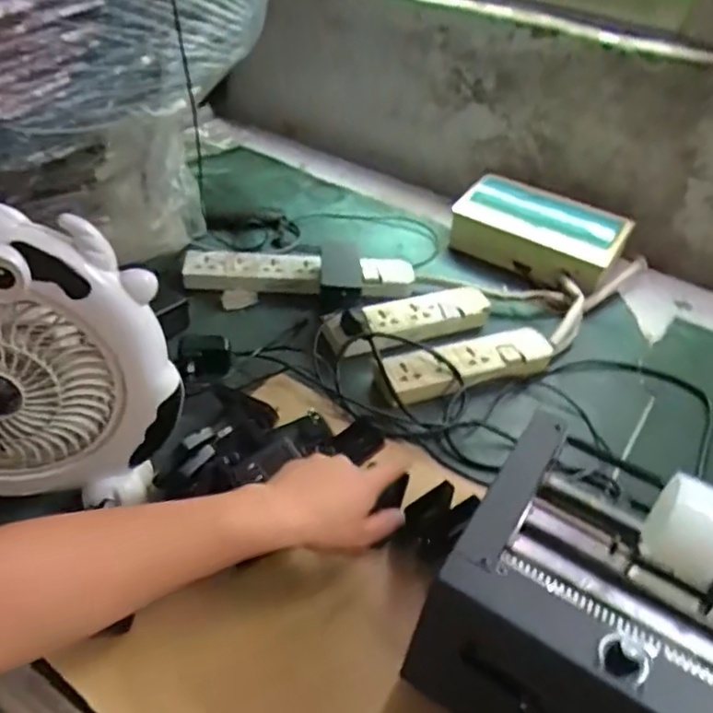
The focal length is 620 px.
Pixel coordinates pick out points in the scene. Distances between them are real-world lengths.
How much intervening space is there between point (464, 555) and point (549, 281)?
590mm

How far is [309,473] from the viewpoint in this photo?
482 mm

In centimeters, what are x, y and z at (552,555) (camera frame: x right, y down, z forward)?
(13.8, 14.1, 43.8)

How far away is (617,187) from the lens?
0.998 m

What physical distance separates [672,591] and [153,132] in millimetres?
609

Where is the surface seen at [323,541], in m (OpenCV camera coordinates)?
(-0.024, 0.138, 0.465)

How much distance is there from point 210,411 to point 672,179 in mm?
762

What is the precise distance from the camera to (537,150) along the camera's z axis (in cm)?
102.1

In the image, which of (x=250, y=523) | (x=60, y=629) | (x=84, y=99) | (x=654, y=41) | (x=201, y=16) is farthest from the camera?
(x=654, y=41)

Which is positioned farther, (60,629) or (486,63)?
(486,63)

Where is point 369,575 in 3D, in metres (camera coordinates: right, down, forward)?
(0.012, 0.192, 0.545)

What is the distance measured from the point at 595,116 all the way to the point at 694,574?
0.759 m

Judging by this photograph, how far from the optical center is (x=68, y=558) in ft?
1.221

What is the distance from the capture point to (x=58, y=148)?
0.541m

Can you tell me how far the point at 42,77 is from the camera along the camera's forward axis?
500mm

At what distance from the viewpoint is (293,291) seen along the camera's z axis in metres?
0.841

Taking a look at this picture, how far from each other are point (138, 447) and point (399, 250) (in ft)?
1.789

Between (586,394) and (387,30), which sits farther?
(387,30)

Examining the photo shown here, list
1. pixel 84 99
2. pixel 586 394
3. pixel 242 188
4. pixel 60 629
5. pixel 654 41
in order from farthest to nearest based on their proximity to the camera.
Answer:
pixel 242 188
pixel 654 41
pixel 586 394
pixel 84 99
pixel 60 629

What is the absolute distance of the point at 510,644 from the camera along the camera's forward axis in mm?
374

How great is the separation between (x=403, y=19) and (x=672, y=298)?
64.1 cm

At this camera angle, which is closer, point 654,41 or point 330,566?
point 330,566

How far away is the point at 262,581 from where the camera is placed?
20.86 inches
